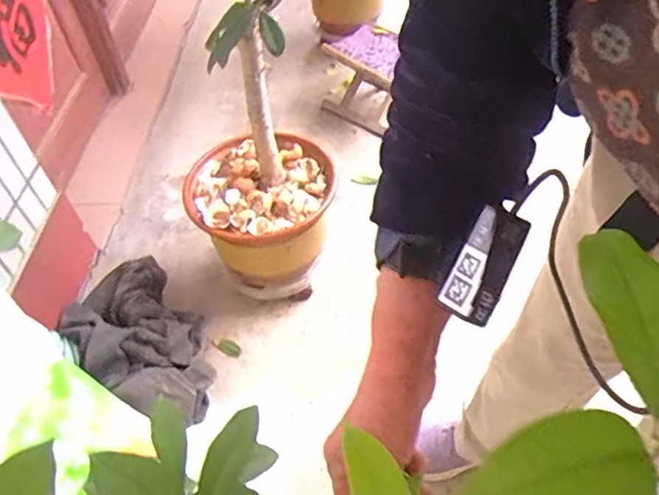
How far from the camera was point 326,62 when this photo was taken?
6.287ft

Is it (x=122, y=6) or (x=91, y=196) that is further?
(x=122, y=6)

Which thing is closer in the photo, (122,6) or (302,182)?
(302,182)

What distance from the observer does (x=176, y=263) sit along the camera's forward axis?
1.382 meters

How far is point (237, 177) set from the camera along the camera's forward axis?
1.152 m

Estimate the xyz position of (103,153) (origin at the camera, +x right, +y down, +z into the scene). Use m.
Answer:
(-0.641, -0.267, 1.614)

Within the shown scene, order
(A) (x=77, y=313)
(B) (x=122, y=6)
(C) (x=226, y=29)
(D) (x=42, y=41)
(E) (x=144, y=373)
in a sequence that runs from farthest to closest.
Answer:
(B) (x=122, y=6)
(D) (x=42, y=41)
(A) (x=77, y=313)
(E) (x=144, y=373)
(C) (x=226, y=29)

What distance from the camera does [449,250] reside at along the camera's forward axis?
1.210 feet

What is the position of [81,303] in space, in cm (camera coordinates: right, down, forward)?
(-53.6, 12.0, 122.9)

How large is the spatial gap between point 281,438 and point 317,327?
0.822 ft

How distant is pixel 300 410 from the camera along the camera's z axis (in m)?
1.257

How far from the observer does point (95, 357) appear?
104.9 centimetres

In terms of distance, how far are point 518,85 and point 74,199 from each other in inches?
52.74

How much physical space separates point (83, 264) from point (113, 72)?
0.704m

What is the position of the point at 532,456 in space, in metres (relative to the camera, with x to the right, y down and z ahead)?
(0.063, 0.065, 0.177)

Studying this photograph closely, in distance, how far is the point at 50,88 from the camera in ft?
4.740

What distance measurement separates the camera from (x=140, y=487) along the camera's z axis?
0.340 meters

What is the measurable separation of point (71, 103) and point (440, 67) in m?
1.478

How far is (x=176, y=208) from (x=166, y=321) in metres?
0.414

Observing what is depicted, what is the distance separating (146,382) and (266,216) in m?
0.382

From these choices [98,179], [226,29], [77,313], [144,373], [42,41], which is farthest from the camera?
[98,179]

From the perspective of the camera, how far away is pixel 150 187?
1.508m
